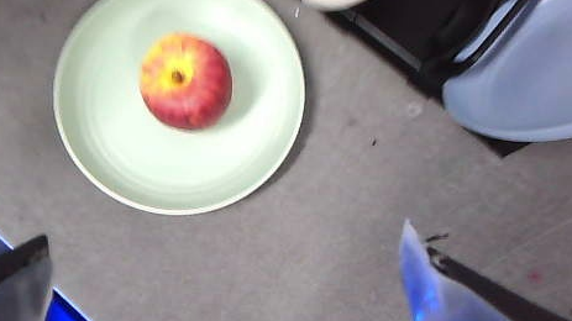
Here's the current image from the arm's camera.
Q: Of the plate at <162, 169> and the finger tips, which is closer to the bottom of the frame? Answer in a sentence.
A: The finger tips are nearer the bottom of the frame than the plate at <162, 169>.
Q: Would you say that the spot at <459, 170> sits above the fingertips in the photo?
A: Yes.
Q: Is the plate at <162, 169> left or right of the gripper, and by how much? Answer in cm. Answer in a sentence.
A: Lining my fingers up with the plate at <162, 169> takes a sideways move of 5.5cm to the left.
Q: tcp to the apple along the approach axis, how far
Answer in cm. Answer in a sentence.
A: Only counting the approach direction, the apple is forward of the fingertip plane by 27.6cm.
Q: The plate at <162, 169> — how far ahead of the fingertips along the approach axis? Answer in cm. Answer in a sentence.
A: In the pointing direction, the distance still to close between the jaws and the plate at <162, 169> is 29.7cm.
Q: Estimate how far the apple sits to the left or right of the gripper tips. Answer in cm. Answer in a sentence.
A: To line the gripper up with the apple, it needs to move 3.1cm to the left.
